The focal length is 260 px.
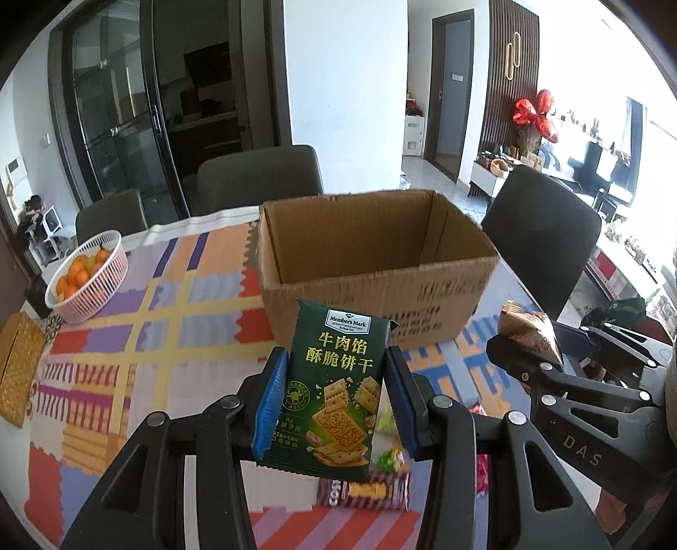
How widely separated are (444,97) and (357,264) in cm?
353.2

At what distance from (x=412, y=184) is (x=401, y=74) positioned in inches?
62.50

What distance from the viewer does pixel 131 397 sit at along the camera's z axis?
261 millimetres

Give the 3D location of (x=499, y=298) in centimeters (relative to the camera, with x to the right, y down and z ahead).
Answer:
(27.8, 1.7, 37.8)

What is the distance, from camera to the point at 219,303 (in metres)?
0.385

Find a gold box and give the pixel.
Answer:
[17, 367]

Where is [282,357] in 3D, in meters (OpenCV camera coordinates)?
(-0.022, 0.029, 0.104)

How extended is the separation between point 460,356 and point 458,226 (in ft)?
0.555

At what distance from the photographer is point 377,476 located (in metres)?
0.206

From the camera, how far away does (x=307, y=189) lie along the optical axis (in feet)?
2.316

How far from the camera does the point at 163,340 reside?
0.332 metres

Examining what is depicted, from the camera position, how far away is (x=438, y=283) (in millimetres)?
224

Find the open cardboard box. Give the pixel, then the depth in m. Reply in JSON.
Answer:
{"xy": [372, 291], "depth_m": 0.214}

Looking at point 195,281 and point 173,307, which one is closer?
point 173,307

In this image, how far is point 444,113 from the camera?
2652 mm

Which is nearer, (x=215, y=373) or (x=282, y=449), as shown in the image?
(x=282, y=449)

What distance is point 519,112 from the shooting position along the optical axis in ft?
5.012

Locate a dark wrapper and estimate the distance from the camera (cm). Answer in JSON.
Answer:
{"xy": [364, 492], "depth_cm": 19.4}

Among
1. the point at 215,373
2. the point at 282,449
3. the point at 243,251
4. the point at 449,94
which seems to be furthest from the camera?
the point at 449,94

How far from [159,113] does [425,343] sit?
5.338ft
